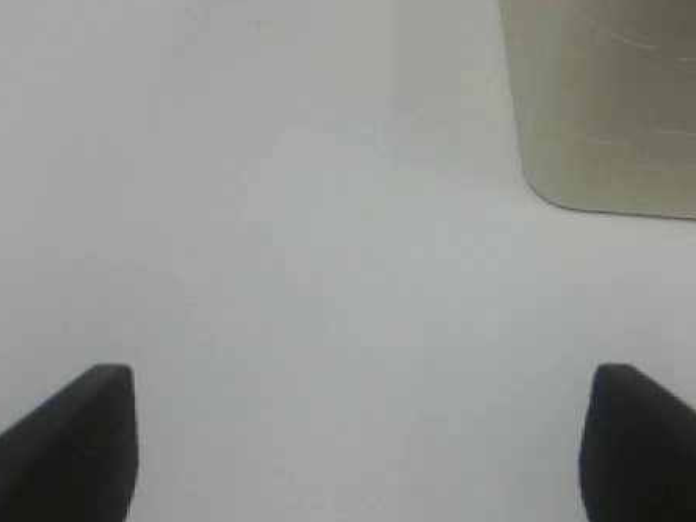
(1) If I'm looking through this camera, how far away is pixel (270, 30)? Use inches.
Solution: 21.6 inches from the camera.
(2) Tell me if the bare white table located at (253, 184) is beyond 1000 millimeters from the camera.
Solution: No
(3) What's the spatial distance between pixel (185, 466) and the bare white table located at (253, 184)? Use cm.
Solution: Straight line: 17.2 centimeters.
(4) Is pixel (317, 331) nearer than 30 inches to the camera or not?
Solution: Yes
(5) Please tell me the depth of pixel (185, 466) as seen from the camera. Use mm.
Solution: Its depth is about 360 millimeters.
